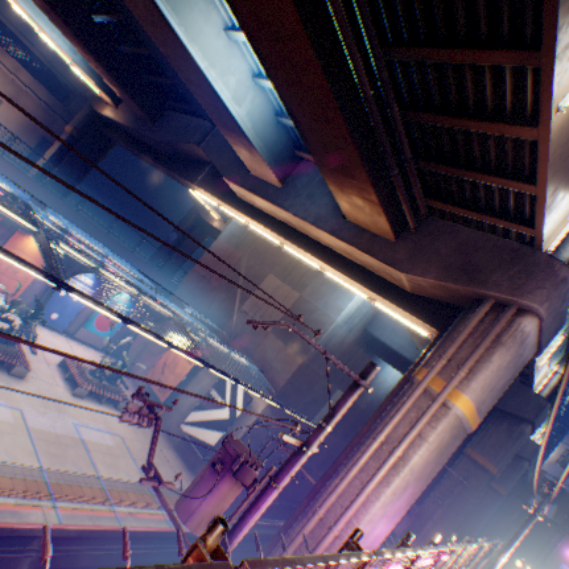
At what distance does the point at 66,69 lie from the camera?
121ft

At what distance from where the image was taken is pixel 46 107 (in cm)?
3718

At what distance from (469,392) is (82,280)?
22701mm

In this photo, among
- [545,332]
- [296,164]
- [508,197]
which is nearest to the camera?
[508,197]

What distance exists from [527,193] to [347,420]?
2653 cm

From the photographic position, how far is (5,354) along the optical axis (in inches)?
701

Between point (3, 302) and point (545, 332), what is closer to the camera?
point (545, 332)

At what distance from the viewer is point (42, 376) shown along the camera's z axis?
2003cm

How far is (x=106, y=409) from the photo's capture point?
22319 mm

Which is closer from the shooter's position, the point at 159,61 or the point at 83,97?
the point at 159,61

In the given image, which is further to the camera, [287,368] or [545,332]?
[287,368]

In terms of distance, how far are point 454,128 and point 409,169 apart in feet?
6.74

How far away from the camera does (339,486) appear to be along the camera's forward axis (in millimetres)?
11470

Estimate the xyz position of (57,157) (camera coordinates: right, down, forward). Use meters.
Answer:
(-17.17, -9.58, 29.82)

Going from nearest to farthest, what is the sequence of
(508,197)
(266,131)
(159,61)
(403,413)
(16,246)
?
(508,197) < (403,413) < (266,131) < (159,61) < (16,246)

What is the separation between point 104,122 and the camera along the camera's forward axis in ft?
98.5

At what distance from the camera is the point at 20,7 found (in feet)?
69.4

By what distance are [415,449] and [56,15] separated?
22441mm

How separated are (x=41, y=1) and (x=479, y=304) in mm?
21654

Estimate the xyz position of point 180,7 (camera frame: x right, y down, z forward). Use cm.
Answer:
(-287, -758, 1109)

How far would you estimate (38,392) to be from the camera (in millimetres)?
18548

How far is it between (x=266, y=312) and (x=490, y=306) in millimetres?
16455

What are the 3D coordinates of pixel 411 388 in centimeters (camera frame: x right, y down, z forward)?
(341, 286, 1222)
